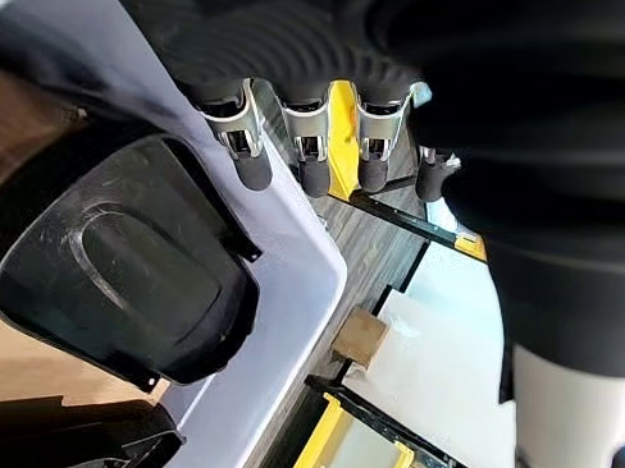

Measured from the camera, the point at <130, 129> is 29.0 centimetres away.
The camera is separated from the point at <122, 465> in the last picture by 37.4 centimetres.
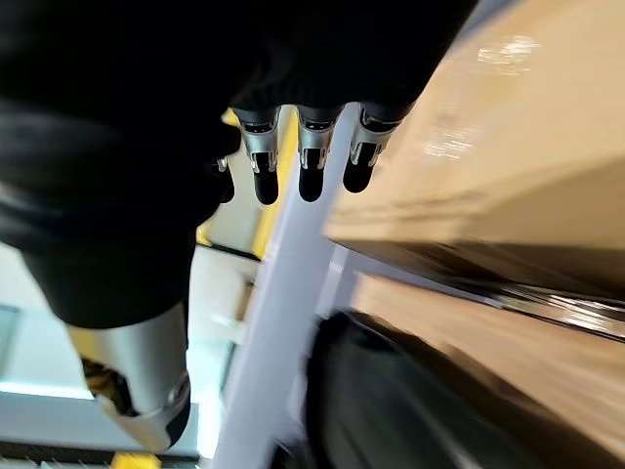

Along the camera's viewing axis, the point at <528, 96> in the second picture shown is 11.5 centimetres out.
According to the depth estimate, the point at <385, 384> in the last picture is 15.2 centimetres from the camera.
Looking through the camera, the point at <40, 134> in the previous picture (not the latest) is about 30.1 centimetres away.
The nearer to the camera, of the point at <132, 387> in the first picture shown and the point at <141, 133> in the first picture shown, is the point at <141, 133> in the first picture shown.
